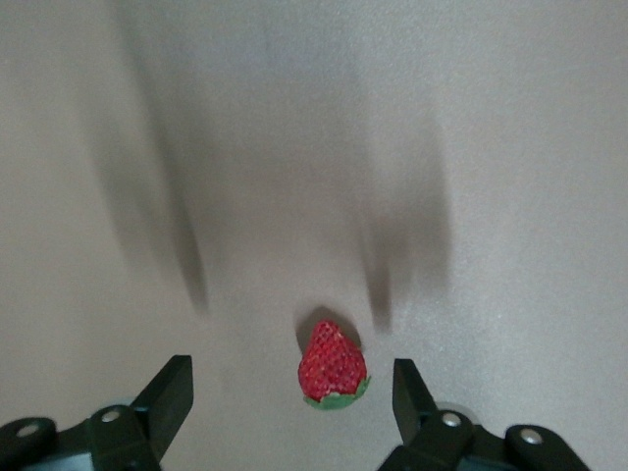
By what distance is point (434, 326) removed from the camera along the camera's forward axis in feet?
0.56

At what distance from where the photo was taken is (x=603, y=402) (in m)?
0.17

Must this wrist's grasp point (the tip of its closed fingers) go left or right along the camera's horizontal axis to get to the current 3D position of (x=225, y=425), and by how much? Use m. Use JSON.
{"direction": "left", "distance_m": 0.038}

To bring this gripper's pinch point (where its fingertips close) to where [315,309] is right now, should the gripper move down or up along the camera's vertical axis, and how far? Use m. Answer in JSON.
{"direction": "up", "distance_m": 0.030}

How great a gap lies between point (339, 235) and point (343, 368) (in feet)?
0.18

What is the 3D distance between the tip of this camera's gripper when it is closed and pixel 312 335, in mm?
23

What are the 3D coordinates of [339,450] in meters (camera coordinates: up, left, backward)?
(-0.109, -0.011, -0.195)

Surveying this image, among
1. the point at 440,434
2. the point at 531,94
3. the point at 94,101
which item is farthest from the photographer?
the point at 94,101

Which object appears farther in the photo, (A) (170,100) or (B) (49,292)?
(B) (49,292)

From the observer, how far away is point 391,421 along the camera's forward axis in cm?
18.6

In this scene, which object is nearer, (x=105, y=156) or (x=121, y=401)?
(x=105, y=156)

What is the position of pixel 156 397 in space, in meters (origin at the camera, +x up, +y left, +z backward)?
(-0.050, 0.051, -0.119)

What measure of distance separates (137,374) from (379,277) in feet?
0.45

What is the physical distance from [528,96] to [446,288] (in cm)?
8.2

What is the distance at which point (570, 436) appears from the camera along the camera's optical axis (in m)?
0.17

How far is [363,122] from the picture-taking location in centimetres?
15.2

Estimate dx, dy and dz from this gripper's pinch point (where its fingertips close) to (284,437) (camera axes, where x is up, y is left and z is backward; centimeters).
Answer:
(-4.1, 0.7, -3.3)

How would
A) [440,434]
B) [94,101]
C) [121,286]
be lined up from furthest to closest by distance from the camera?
[121,286]
[94,101]
[440,434]

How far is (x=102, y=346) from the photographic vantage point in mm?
198

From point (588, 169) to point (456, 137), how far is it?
5.2 centimetres

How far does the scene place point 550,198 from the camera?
0.15m

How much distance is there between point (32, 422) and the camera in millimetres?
101

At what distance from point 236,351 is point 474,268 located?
11.8 centimetres

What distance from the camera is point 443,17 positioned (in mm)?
139

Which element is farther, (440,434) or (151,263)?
(151,263)

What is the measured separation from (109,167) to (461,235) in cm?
15.8

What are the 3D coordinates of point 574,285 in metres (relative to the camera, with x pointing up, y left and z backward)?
(-0.019, -0.108, -0.158)
